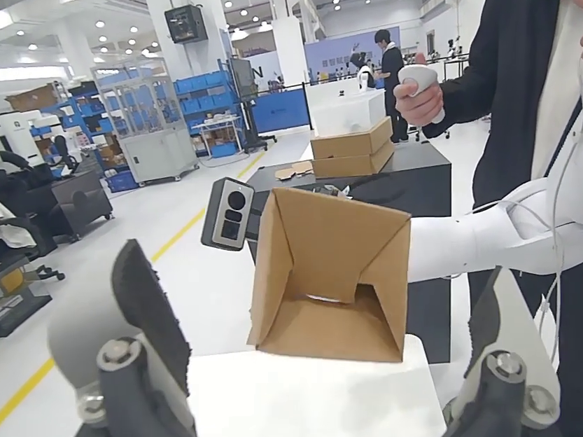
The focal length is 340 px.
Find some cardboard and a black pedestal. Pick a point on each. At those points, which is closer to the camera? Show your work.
Cardboard: pixel (332, 260), depth ≈ 18.6 cm
Black pedestal: pixel (413, 183), depth ≈ 106.8 cm
Comparison: 18.6 < 106.8
Closer to the camera: cardboard
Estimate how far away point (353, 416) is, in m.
0.59
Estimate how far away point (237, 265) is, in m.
2.56
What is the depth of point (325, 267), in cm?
18.7
